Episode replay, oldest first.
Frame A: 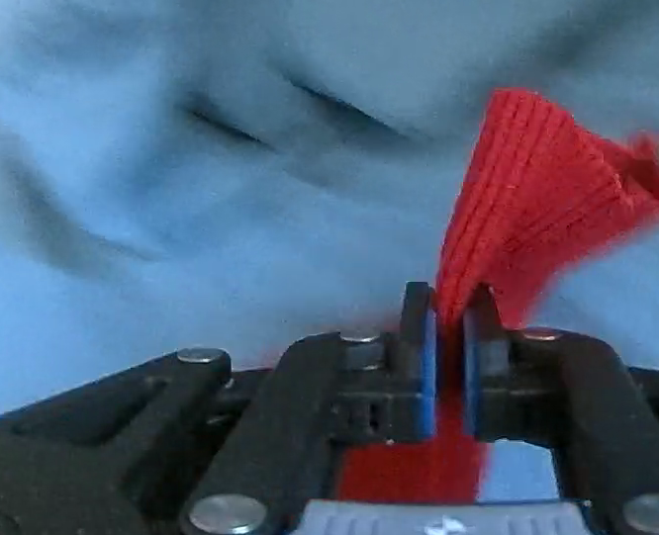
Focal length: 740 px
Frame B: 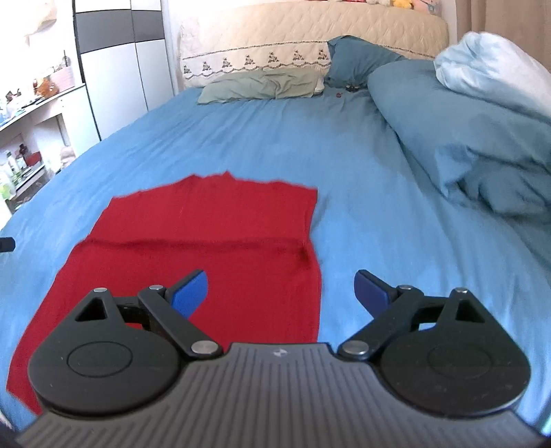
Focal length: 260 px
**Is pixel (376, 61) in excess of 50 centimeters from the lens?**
Yep.

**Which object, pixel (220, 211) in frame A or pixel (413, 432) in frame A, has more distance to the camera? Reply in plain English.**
Out of pixel (220, 211) in frame A and pixel (413, 432) in frame A, the one further from the camera is pixel (220, 211) in frame A.

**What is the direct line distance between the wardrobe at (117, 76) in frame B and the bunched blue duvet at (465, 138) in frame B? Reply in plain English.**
Going straight from the wardrobe at (117, 76) in frame B to the bunched blue duvet at (465, 138) in frame B covers 149.8 centimeters.

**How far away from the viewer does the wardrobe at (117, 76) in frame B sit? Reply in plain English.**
The estimated depth of the wardrobe at (117, 76) in frame B from the camera is 100.8 centimeters.

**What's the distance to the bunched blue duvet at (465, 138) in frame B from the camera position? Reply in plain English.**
The z-distance from the camera to the bunched blue duvet at (465, 138) in frame B is 38.5 centimeters.

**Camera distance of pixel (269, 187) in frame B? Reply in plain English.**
The depth at pixel (269, 187) in frame B is 50.4 centimeters.

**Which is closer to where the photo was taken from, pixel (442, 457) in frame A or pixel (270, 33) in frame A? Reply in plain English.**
Looking at pixel (442, 457) in frame A and pixel (270, 33) in frame A, what sits nearer the lens is pixel (442, 457) in frame A.

